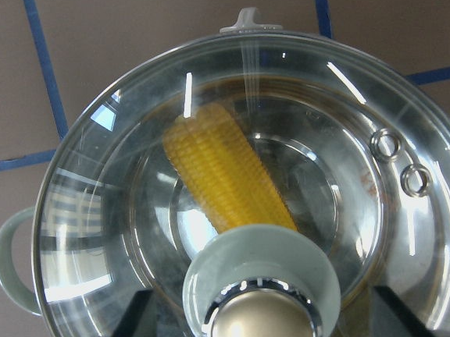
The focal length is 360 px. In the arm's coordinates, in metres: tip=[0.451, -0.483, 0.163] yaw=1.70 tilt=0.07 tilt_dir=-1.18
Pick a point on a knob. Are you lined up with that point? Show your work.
Knob: at (262, 328)
Where the gripper would land: (260, 296)
Error right in the picture ~ 0.001 m
Error up in the picture ~ 0.000 m
Picture right, in the arm's axes = (cos(yaw), sin(yaw)) = (cos(1.70), sin(1.70)) = (-0.129, 0.992)
Picture up, in the arm's axes = (-sin(yaw), cos(yaw)) = (-0.992, -0.129)
Move = error right * picture right + error up * picture up = 0.001 * (-0.129, 0.992) + 0.000 * (-0.992, -0.129) = (0.000, 0.001) m
Goal = tip + move = (0.451, -0.483) + (0.000, 0.001) = (0.451, -0.482) m
Length of the move = sqrt(0.000**2 + 0.001**2) = 0.001 m
Lined up (within 0.02 m)? 0.001 < 0.02, so yes
